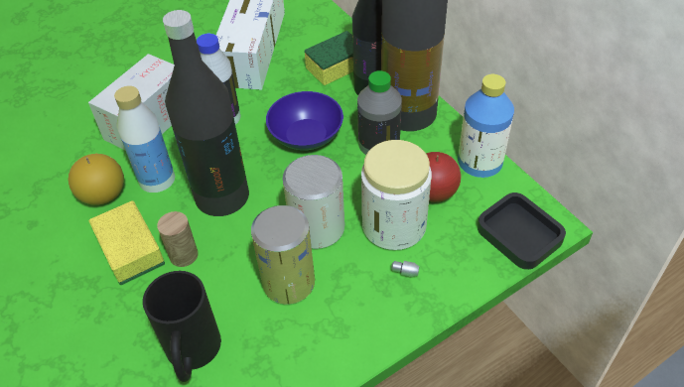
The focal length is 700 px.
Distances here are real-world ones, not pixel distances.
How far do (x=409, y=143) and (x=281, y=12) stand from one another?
1.594 feet

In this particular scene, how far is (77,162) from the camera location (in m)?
0.96

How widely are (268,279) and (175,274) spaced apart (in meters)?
0.11

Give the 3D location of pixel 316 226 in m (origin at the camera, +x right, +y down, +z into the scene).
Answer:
(-0.032, 0.042, 0.885)

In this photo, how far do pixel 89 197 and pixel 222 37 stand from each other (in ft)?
1.08

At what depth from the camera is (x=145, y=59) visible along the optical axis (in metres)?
1.07

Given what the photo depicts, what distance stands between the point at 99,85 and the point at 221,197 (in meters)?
0.36

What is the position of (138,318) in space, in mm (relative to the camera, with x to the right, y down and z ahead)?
(-249, 152, 871)

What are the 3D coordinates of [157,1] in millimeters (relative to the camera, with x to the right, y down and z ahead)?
(-340, -354, 1294)

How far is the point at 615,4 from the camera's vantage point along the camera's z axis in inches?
42.26

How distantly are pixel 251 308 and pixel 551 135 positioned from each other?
760mm

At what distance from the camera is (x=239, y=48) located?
1081mm

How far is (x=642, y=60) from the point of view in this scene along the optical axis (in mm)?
1078

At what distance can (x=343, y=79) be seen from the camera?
114.1 centimetres

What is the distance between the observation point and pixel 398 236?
0.89 m

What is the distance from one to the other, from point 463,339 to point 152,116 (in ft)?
3.73

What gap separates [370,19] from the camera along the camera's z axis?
3.262 feet

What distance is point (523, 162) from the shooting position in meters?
1.48
